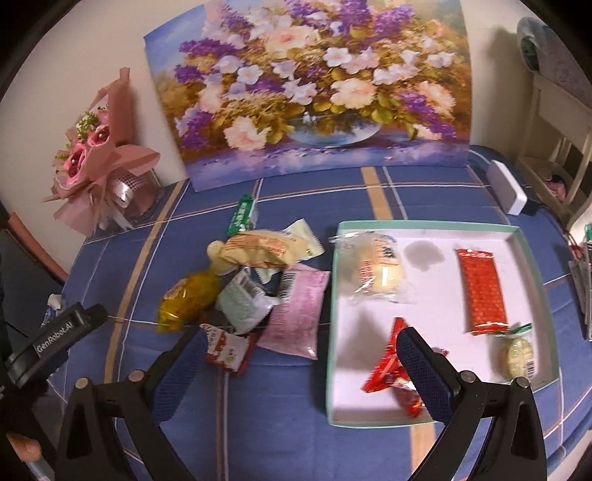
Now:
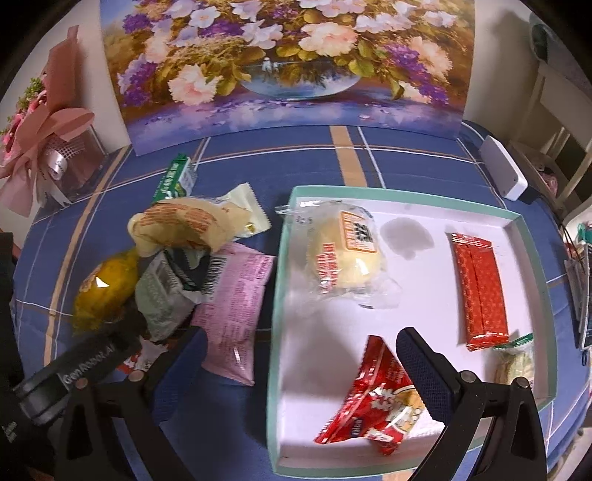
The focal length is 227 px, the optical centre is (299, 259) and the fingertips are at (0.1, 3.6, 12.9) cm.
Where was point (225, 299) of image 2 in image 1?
[297, 300]
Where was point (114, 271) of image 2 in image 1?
[198, 284]
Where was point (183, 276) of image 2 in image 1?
[261, 287]
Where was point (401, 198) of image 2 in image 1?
[418, 226]
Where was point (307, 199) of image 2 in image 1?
[350, 231]
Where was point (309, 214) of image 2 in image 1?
[352, 242]
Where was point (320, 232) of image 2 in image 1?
[360, 254]
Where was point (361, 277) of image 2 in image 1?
[389, 282]
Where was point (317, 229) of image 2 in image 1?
[358, 252]
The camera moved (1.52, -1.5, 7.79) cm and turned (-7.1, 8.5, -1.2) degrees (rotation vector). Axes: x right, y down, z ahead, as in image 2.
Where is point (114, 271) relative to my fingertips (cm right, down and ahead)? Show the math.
Same point in image 1: (198, 284)
Lens distortion: too large to triangulate
Depth by eye ≈ 16.2 cm
Right of the camera ≈ -17.4 cm
Down from the camera ≈ 1.1 cm
From the fingertips = (right, down, depth) - fingertips = (-17.4, 1.1, 16.2) - (0.1, 3.6, 12.9) = (-17.5, -2.5, 3.3) cm
Between the fingers? no
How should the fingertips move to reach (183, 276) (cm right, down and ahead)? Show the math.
Same point in image 1: (261, 287)
Lens distortion: too large to triangulate
Depth by eye ≈ 16.7 cm
Right of the camera ≈ -9.4 cm
Down from the camera ≈ 1.4 cm
From the fingertips = (right, down, depth) - fingertips = (-9.4, 1.4, 16.7) - (0.1, 3.6, 12.9) = (-9.5, -2.2, 3.8) cm
Between the fingers? no
